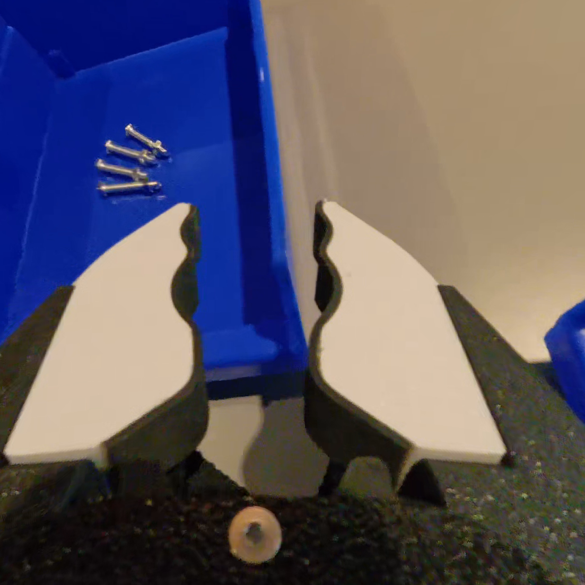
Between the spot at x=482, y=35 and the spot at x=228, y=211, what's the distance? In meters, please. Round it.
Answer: That's roughly 0.20 m.
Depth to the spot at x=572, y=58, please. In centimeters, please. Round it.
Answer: Roughly 25 cm.
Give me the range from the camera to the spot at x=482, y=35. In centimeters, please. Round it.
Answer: I'd estimate 27 cm.
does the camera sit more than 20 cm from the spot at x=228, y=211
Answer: Yes
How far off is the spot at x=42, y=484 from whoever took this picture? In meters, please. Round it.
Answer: I'd say 0.06 m.
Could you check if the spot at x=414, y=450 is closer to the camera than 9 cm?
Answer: Yes
